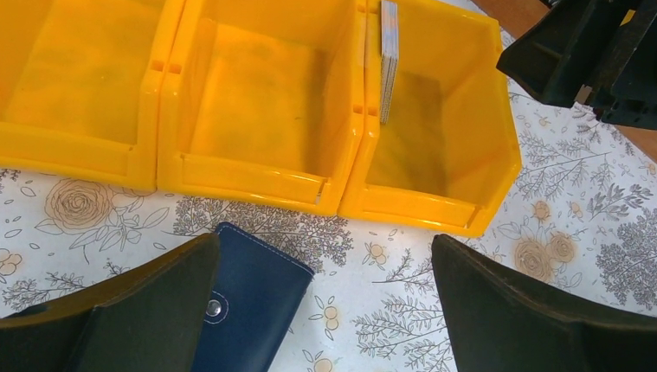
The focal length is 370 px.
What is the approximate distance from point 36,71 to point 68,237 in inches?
5.01

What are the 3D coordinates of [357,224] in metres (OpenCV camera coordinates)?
(0.023, 0.031, 0.298)

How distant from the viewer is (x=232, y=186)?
24.3 centimetres

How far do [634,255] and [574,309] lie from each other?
398 millimetres

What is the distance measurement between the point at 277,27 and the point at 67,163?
0.197 metres

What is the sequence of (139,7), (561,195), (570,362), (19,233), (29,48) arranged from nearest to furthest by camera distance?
(570,362)
(19,233)
(29,48)
(139,7)
(561,195)

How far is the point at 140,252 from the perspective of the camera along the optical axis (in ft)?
0.809

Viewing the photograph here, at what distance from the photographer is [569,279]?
339mm

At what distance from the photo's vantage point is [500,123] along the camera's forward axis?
0.921 ft

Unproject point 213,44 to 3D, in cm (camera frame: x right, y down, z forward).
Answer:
(-9.6, -11.8, 31.3)

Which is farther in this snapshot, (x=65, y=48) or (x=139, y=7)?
(x=139, y=7)

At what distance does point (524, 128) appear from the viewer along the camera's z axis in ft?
1.287

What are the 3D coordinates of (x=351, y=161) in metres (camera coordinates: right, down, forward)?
(0.015, -0.016, 0.242)

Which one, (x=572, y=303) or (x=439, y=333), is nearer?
(x=572, y=303)

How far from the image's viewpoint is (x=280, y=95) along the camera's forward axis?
0.318 meters

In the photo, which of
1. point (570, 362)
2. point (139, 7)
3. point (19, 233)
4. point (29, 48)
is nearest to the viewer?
point (570, 362)

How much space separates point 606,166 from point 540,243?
0.148m

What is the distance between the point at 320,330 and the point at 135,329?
0.631 feet

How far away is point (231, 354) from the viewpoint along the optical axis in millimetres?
224

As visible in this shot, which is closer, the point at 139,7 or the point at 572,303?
the point at 572,303

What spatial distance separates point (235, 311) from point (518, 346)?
0.612ft

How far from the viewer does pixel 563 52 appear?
208mm

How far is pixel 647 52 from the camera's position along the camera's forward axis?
0.549ft
